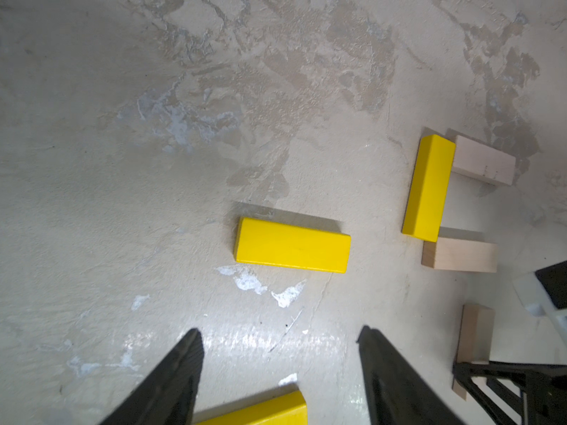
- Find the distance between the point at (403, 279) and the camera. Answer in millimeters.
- Its depth is about 233 millimeters.
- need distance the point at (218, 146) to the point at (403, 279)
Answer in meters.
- 0.206 meters
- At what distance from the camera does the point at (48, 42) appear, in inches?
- It's roughly 5.7 inches from the lens.
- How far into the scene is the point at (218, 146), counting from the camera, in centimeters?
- That's 17.7 centimeters.
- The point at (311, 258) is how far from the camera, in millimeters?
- The depth is 186 millimeters.
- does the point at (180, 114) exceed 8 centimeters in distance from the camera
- Yes.
